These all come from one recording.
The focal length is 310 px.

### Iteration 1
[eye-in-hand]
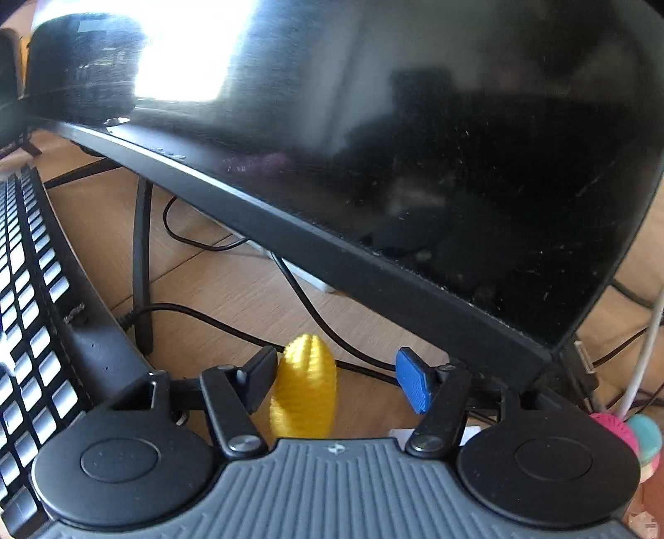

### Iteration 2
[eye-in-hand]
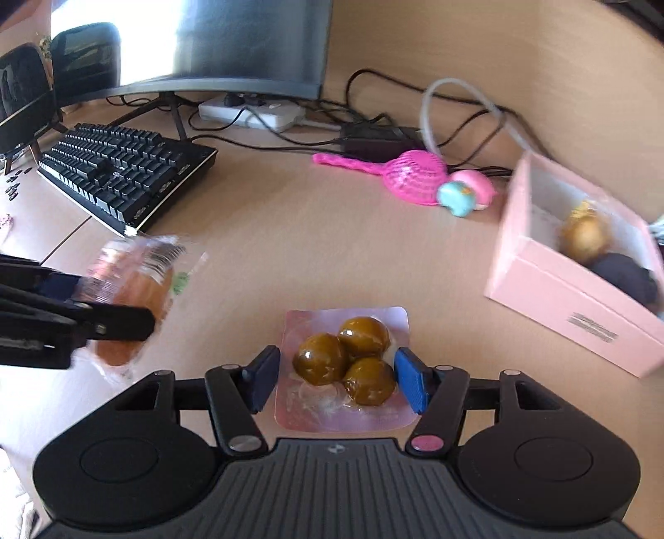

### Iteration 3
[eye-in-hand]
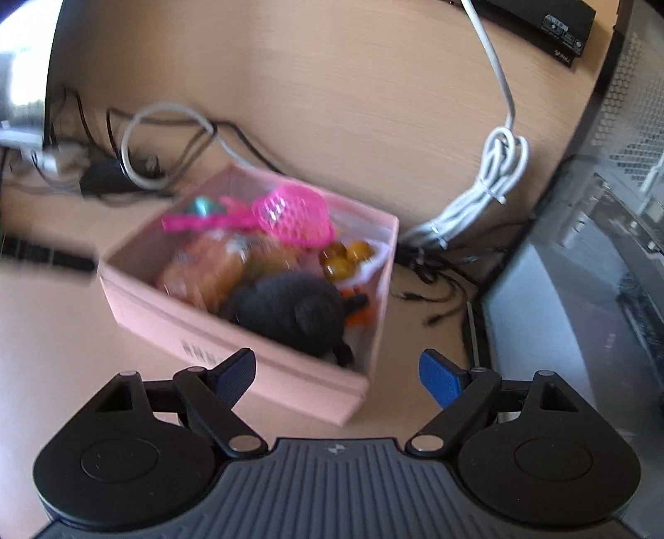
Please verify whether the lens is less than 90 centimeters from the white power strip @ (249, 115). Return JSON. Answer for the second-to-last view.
{"result": true}

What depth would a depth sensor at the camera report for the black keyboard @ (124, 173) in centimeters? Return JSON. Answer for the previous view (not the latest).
{"result_cm": 27.8}

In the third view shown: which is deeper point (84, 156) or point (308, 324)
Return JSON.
{"result": "point (84, 156)"}

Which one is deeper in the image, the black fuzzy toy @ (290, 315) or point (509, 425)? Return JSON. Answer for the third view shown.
{"result": "black fuzzy toy @ (290, 315)"}

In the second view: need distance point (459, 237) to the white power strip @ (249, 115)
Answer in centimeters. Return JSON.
{"result_cm": 35.9}

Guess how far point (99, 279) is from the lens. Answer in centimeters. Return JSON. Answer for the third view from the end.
{"result_cm": 19.3}

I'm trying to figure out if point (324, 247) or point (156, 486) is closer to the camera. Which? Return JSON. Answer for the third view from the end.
{"result": "point (156, 486)"}

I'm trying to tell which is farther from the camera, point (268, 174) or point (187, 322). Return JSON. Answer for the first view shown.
{"result": "point (187, 322)"}

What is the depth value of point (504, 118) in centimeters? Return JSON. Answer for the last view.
{"result_cm": 25.6}

